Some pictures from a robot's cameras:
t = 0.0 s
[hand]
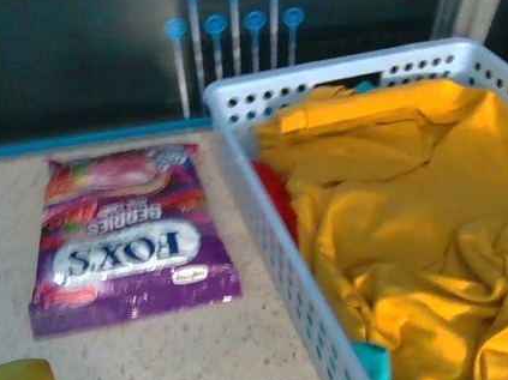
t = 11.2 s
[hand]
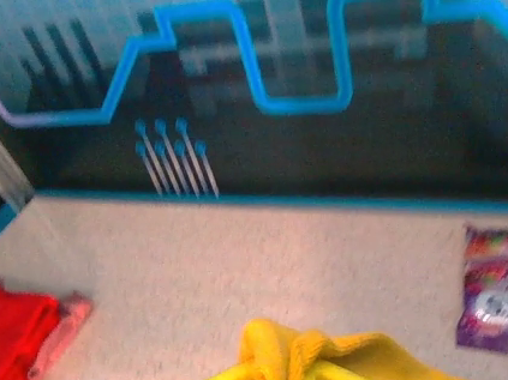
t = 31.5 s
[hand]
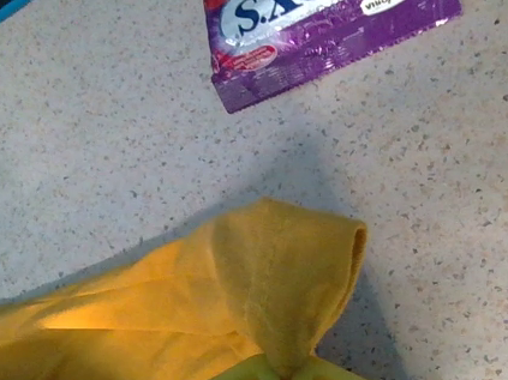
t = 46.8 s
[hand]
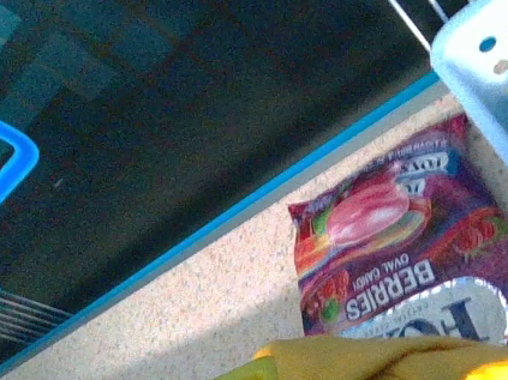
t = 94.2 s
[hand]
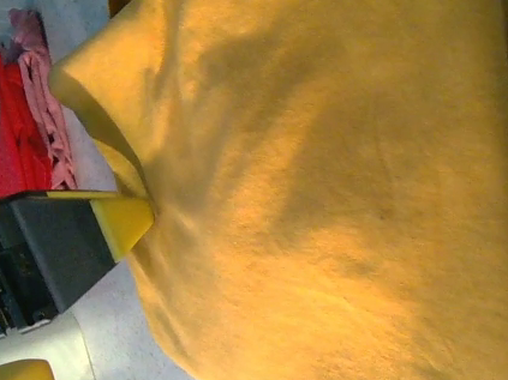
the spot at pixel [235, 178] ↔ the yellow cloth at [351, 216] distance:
5 centimeters.
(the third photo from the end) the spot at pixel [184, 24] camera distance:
33 centimeters.
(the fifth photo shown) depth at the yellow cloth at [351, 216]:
14 centimeters.
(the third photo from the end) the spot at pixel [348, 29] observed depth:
24 centimeters.
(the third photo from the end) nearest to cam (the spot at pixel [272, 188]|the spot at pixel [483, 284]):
The spot at pixel [483, 284].
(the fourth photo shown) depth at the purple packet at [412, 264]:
22 centimeters.
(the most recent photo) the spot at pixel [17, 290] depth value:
23 centimeters.
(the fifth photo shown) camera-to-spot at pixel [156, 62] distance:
22 centimeters.
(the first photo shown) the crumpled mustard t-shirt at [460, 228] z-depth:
27 centimeters.
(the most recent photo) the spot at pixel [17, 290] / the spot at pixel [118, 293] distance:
21 centimeters.
